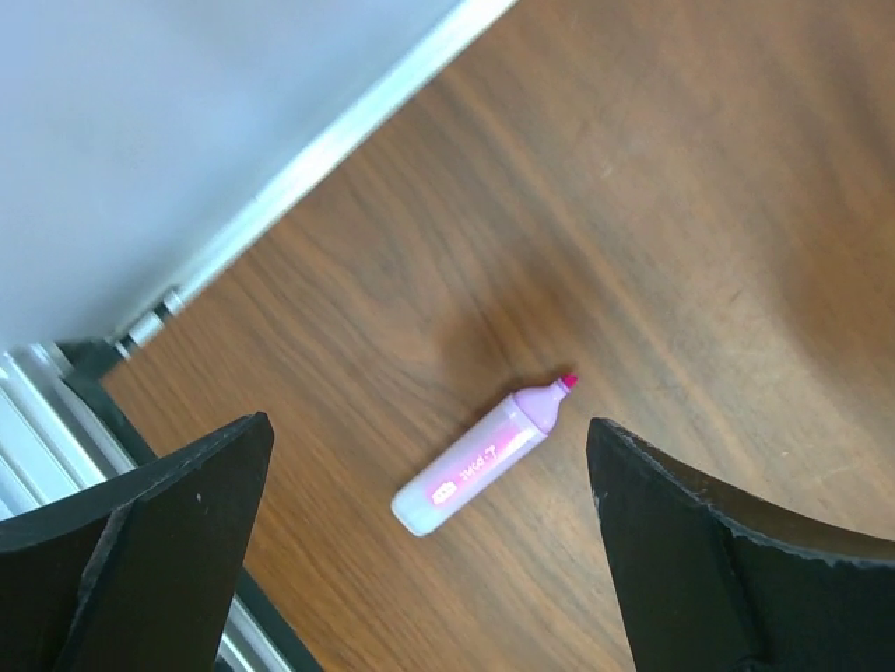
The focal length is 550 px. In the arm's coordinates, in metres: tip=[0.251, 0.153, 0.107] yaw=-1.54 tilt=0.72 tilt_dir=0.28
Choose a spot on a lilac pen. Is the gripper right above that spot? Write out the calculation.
Lilac pen: pixel (520, 420)
Going straight down, the gripper lands at: (482, 364)
Error right in the picture ≈ 0.018 m
Error up in the picture ≈ -0.021 m
Picture right, in the arm's axes = (cos(yaw), sin(yaw)) = (cos(-1.54), sin(-1.54)) = (0.031, -1.000)
Picture up, in the arm's axes = (-sin(yaw), cos(yaw)) = (1.000, 0.031)
Move = error right × picture right + error up × picture up = 0.018 × (0.031, -1.000) + (-0.021) × (1.000, 0.031) = (-0.020, -0.019) m
New position = tip + move = (0.251, 0.153) + (-0.020, -0.019) = (0.231, 0.134) m
Distance to move = √((-0.020)² + (-0.019)²) = 0.028 m
Lined up (within 0.02 m)? 0.028 ≥ 0.02, so no
